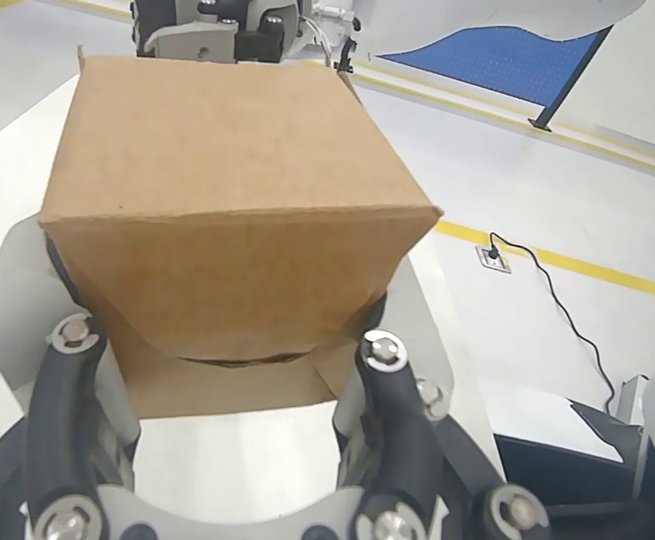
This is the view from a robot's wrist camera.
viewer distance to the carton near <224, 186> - 7.9 cm.
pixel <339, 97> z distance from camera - 10.8 cm.
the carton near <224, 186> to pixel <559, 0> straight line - 43.3 cm.
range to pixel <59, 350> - 7.5 cm.
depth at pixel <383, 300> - 10.8 cm.
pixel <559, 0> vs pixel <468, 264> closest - Pixel <559, 0>.
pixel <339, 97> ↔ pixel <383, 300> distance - 5.1 cm.
